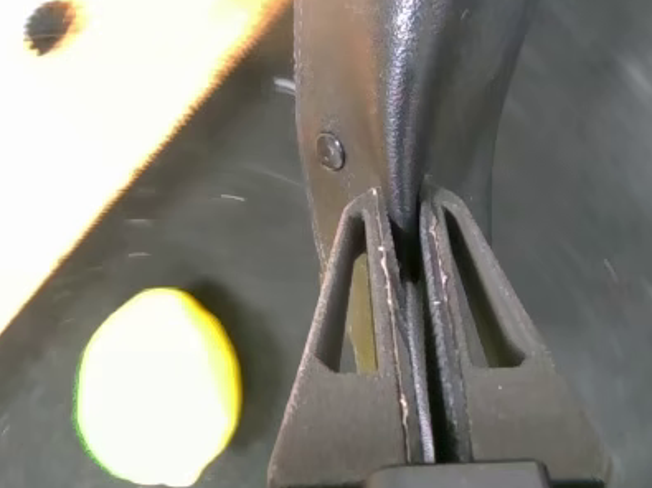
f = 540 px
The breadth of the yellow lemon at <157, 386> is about 8 centimeters.
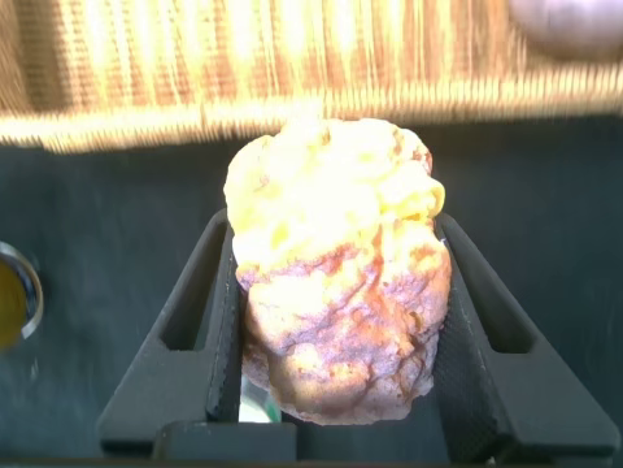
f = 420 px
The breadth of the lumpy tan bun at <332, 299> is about 5 centimeters.
